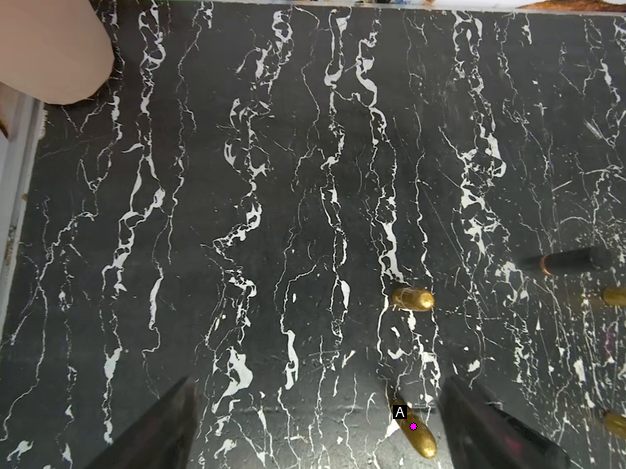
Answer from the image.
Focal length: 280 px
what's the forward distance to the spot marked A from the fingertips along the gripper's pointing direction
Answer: Roughly 2.9in
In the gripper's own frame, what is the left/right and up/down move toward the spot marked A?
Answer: 2.9in to the right; 5.7in down
